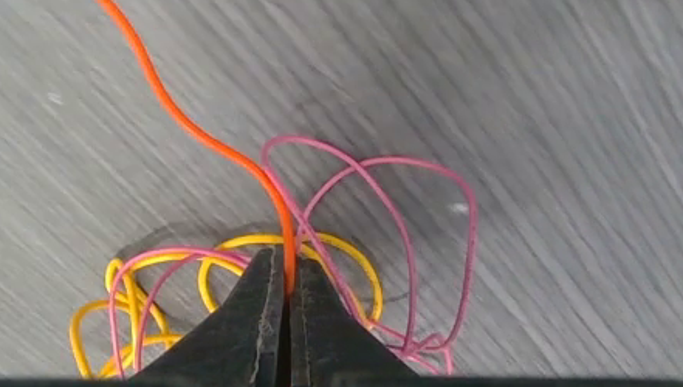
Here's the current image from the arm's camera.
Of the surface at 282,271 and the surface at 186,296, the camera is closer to the surface at 282,271.
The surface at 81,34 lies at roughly 13 cm from the camera.
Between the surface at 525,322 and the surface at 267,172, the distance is 8 cm.
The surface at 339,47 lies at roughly 13 cm from the camera.
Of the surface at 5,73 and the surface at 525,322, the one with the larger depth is the surface at 525,322.
